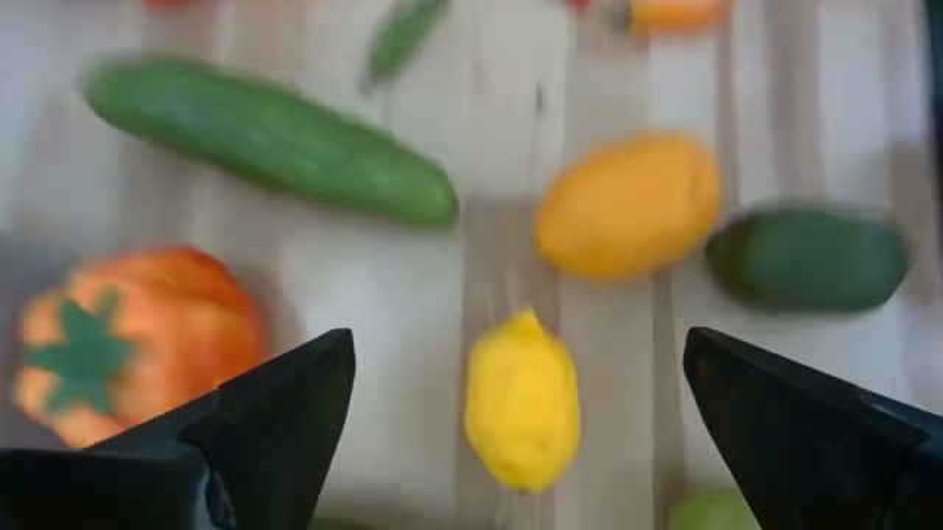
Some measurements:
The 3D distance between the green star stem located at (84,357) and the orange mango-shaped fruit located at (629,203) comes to 20 cm.
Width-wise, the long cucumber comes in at 4 cm.
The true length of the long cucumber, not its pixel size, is 16 cm.
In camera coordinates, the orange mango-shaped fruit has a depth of 18 cm.
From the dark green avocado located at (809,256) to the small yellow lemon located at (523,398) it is 13 cm.
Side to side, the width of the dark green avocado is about 4 cm.
